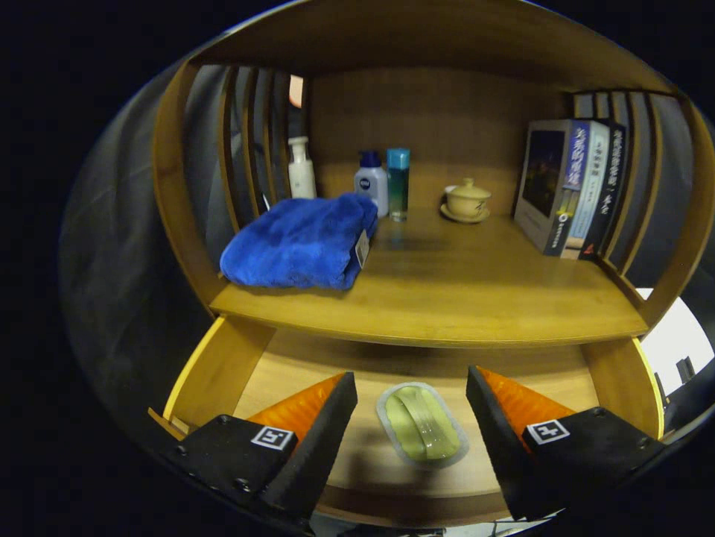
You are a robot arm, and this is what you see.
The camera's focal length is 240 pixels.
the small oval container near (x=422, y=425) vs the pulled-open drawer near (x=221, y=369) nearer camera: small oval container
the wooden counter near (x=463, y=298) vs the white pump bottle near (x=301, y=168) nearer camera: wooden counter
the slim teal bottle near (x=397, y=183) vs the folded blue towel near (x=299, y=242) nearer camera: folded blue towel
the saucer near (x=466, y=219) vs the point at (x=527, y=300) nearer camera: point at (x=527, y=300)
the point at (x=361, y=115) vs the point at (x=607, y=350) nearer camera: point at (x=607, y=350)
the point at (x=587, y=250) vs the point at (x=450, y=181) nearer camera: point at (x=587, y=250)
